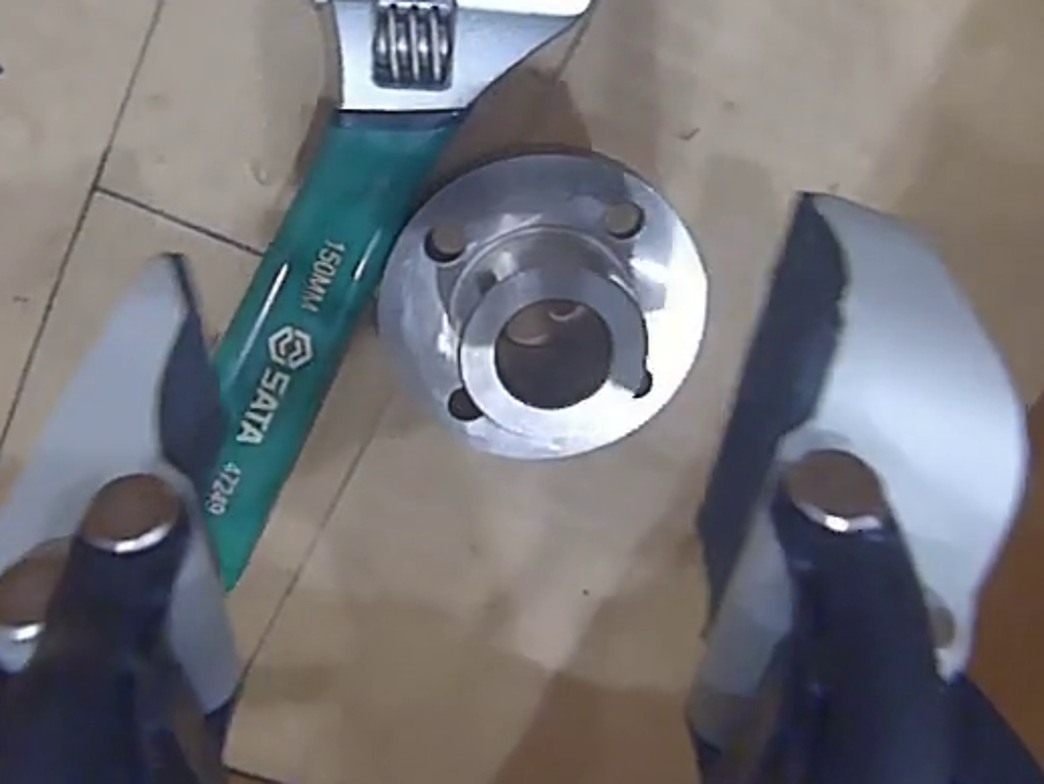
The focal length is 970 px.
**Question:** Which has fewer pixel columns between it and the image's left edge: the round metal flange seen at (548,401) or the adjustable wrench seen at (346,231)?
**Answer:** the adjustable wrench

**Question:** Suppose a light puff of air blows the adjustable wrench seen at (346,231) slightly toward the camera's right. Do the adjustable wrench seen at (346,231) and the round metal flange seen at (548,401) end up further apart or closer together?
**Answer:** closer together

